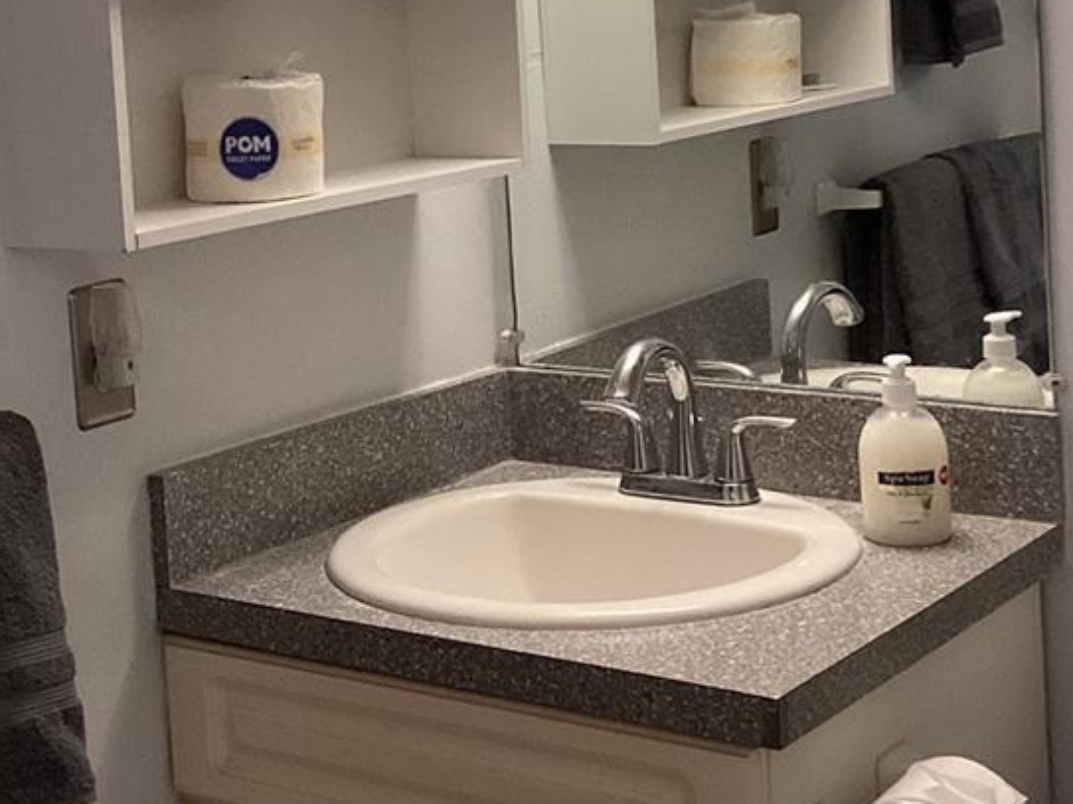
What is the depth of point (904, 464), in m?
1.911
